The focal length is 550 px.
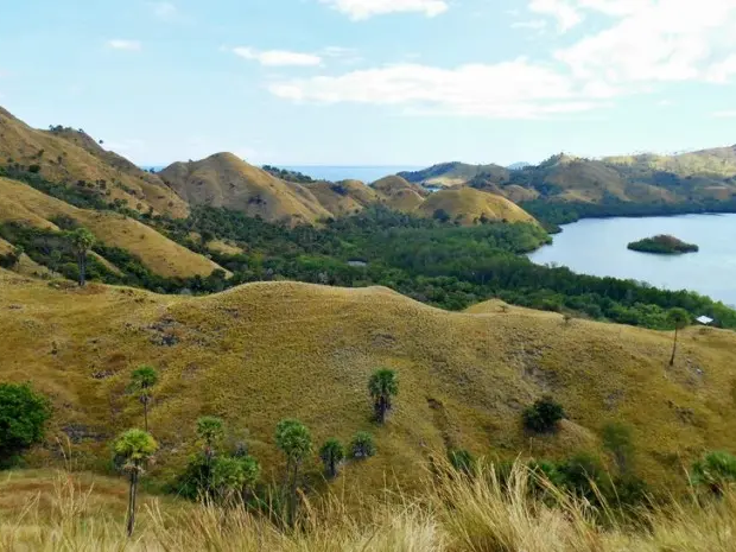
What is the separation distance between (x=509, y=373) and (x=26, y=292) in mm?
61852

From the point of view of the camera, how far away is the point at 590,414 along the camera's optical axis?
201 ft

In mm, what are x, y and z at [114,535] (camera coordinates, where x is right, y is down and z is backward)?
(-2745, 2821, -5965)

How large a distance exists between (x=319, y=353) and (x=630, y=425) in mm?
35586

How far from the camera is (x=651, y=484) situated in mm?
50938

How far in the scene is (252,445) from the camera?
169 ft

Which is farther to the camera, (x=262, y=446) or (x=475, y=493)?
(x=262, y=446)

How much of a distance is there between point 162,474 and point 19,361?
22.1 m

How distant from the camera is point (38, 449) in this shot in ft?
162

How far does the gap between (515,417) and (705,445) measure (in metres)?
19.4

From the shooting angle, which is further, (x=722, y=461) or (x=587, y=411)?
(x=587, y=411)

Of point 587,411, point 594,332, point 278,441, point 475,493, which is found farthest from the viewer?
point 594,332

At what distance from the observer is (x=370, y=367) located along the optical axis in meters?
64.1

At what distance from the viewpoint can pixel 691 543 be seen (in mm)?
5369

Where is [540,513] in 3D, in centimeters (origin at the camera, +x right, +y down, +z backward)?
(197, 271, -618)

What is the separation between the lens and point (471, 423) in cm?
5875

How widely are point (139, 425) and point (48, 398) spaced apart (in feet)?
32.3

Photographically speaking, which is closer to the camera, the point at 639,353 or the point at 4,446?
the point at 4,446

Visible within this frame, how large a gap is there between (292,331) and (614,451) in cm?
3865

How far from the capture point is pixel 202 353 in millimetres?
63357

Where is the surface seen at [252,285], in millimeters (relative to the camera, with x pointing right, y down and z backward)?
(-16241, 1369, -76963)

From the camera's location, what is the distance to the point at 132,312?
6815 cm

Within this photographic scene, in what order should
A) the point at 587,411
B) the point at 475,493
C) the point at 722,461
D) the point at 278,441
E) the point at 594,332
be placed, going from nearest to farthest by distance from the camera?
1. the point at 475,493
2. the point at 722,461
3. the point at 278,441
4. the point at 587,411
5. the point at 594,332
